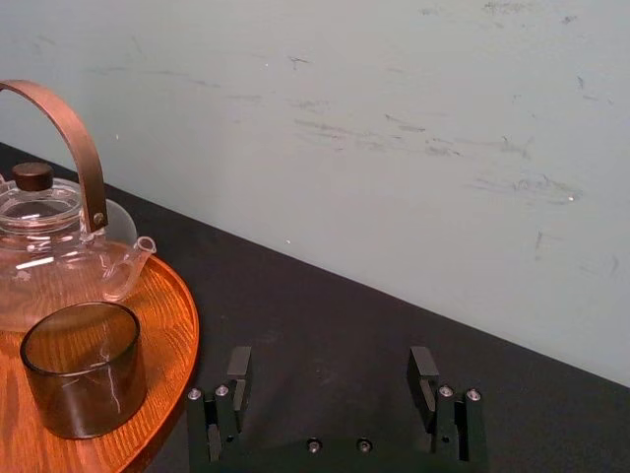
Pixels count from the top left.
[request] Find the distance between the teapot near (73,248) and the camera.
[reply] 0.298 m
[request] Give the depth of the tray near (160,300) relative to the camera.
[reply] 0.366 m
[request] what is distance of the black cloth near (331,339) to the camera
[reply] 0.359 m
